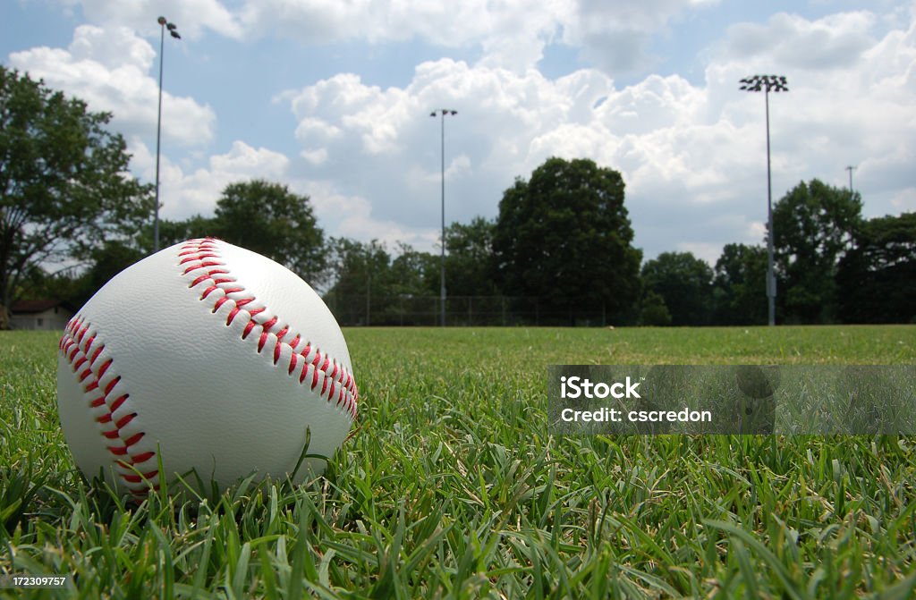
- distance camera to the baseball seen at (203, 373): 0.170 meters
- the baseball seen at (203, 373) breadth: 0.073 meters
